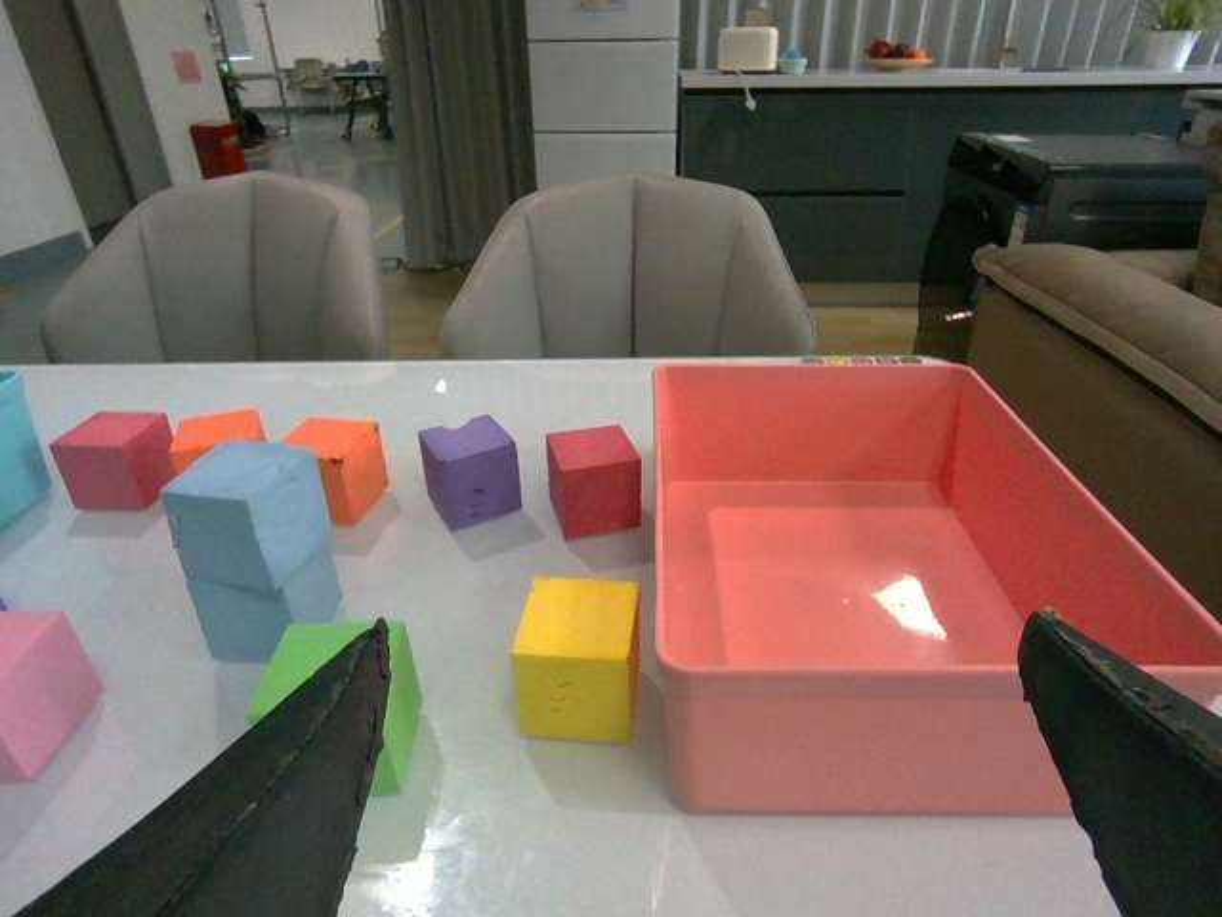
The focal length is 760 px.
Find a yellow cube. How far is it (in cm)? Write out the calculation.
Pixel: (575, 656)
Opposite edges: (572, 740), (579, 579)
Apparent span = sqrt((579 - 572)^2 + (740 - 579)^2) = 161 px
Real span ≈ 8.5 cm
Distance = focal length * real span / apparent span = 760 * 8.5 / 161 = 40.1 cm
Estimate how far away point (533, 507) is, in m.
0.615
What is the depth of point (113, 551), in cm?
57.0
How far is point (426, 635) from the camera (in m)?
0.486
